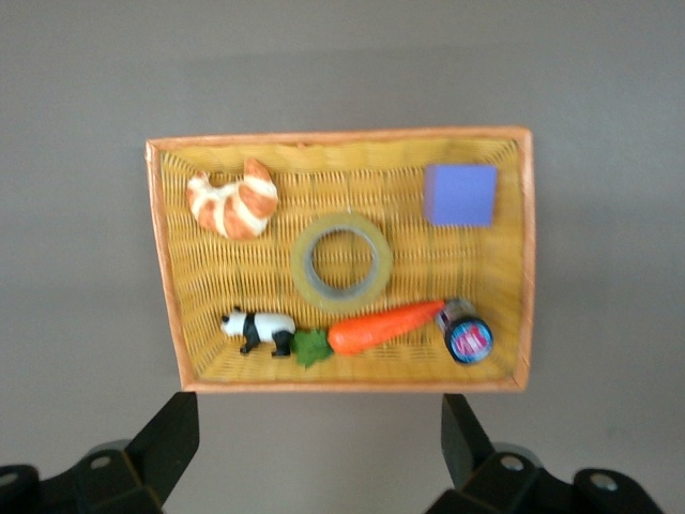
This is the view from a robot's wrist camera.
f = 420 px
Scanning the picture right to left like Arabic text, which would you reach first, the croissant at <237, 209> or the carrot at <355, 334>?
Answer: The carrot
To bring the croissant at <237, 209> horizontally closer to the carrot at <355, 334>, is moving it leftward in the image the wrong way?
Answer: Yes
